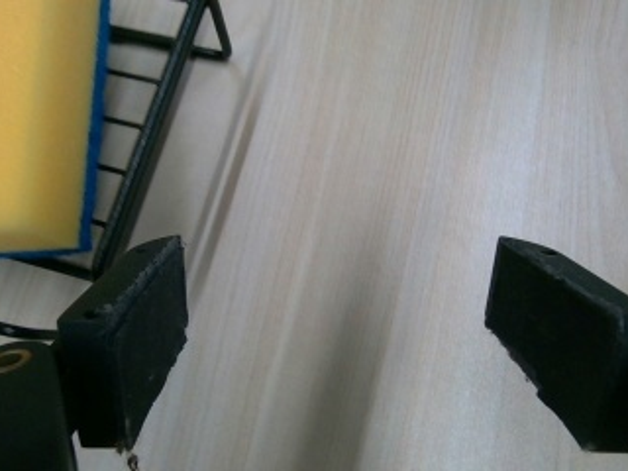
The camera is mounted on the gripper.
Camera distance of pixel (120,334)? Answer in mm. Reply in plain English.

Pixel (120,334) is at a depth of 65 millimeters.

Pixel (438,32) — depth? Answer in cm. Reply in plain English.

Along the camera's viewing axis, pixel (438,32) is 18.7 centimeters out.

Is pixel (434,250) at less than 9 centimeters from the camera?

No

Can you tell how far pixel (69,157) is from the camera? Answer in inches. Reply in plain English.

The estimated depth of pixel (69,157) from the camera is 4.7 inches.

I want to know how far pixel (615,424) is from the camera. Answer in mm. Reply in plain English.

The distance between the lens and pixel (615,424) is 70 millimeters.

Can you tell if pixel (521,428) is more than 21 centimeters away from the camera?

No

